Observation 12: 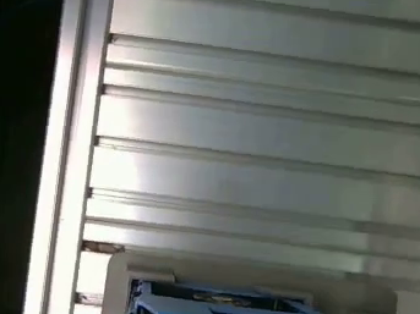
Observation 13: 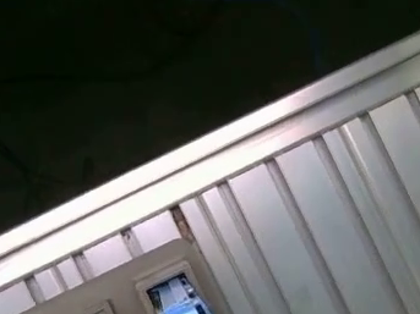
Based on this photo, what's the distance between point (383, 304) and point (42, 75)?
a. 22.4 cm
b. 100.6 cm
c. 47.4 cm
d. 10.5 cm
b
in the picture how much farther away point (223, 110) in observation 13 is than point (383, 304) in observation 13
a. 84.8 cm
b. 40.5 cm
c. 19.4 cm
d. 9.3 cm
a
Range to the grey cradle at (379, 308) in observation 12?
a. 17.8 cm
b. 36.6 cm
b
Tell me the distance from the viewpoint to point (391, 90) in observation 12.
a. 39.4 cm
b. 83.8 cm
a
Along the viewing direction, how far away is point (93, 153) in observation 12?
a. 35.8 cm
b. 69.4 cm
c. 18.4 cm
a
